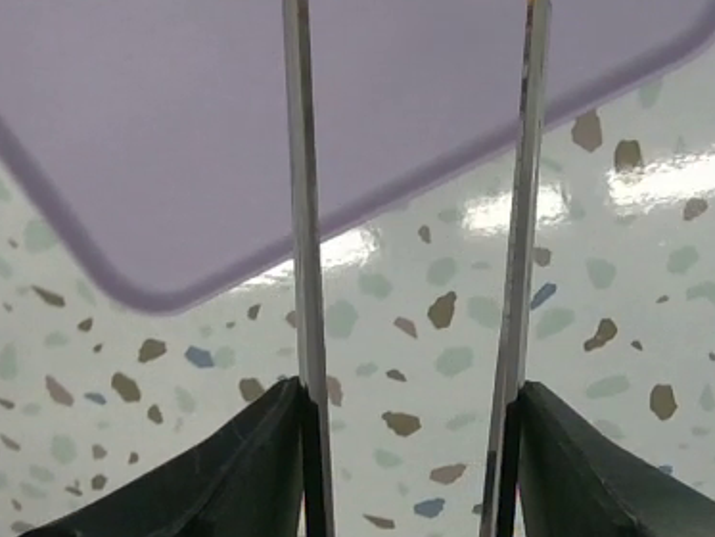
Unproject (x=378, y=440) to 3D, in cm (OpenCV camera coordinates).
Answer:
(1.1, 8.9, 38.9)

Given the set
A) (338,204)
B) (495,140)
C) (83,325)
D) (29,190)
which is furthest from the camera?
(83,325)

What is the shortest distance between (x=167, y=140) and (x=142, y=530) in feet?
0.92

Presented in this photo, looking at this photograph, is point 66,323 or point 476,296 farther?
point 66,323

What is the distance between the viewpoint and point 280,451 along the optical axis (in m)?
0.12

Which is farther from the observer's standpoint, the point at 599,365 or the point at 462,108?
the point at 599,365

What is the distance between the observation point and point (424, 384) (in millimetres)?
369

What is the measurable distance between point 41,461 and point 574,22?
370 mm

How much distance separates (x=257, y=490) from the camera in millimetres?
102

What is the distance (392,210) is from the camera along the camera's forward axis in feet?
1.10

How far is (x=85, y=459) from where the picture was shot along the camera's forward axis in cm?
43.5

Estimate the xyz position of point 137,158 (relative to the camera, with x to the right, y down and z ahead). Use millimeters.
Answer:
(-97, -48, 346)

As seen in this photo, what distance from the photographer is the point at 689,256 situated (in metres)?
0.32

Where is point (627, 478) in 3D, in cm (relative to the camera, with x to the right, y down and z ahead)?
(3.4, 2.6, 9.1)

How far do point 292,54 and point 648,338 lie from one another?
0.651ft

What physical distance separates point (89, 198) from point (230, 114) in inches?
3.29

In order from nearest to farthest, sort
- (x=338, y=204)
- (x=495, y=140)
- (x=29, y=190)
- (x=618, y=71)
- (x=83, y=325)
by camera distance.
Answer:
(x=618, y=71) → (x=495, y=140) → (x=338, y=204) → (x=29, y=190) → (x=83, y=325)

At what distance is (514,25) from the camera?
29.0 centimetres

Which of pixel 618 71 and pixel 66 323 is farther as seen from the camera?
pixel 66 323

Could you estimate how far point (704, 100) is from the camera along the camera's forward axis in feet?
0.94

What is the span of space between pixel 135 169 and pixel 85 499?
0.21 m

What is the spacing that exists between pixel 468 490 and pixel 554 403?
0.28 metres

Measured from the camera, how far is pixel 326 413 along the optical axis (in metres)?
0.38
